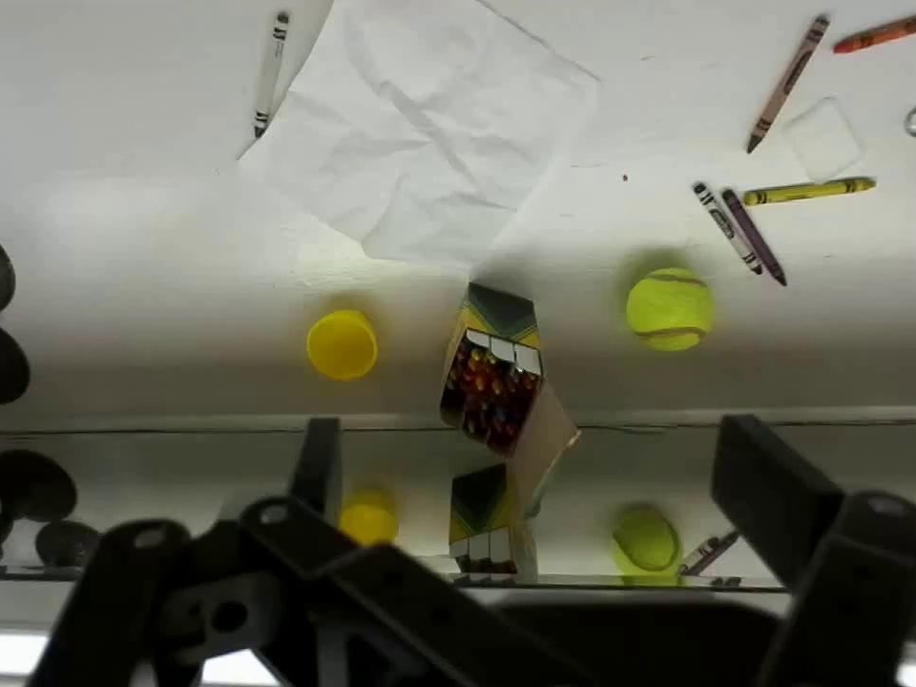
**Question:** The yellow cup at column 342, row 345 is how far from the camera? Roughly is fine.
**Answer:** 59 cm

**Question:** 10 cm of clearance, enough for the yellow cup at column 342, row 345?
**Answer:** yes

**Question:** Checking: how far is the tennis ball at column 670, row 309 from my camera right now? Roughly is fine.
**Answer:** 51 cm

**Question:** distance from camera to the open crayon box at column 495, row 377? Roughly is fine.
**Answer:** 50 cm

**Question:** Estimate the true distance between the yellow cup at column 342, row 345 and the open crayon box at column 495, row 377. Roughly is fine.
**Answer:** 15 cm

